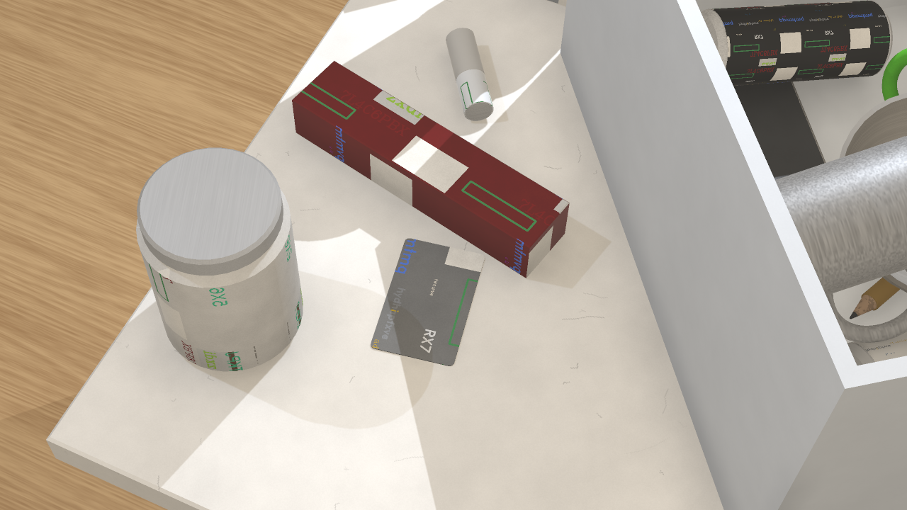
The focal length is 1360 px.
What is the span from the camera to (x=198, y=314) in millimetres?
778

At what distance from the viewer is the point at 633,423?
2.708 ft

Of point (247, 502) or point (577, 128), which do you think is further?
point (577, 128)

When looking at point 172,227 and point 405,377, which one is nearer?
point 172,227

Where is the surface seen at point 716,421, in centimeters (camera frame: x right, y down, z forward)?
(15.1, 9.6, 78.0)

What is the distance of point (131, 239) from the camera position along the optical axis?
5.313ft

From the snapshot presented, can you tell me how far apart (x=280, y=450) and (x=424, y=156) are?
21.4 centimetres

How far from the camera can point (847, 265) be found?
742mm

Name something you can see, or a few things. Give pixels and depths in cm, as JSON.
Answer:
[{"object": "battery", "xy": [469, 74], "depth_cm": 94.9}, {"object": "jar", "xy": [220, 258], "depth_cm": 74.0}]

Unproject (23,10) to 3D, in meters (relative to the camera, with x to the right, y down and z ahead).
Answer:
(-0.576, -0.327, 1.818)

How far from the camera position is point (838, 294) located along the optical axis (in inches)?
34.47

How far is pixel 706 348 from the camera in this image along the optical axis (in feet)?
2.537

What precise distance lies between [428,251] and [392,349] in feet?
0.254

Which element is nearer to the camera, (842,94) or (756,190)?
(756,190)

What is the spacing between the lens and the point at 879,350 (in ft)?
2.533

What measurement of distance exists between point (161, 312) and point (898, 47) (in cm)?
56.4

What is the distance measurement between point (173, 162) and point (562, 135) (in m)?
0.294

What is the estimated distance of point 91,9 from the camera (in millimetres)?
1822
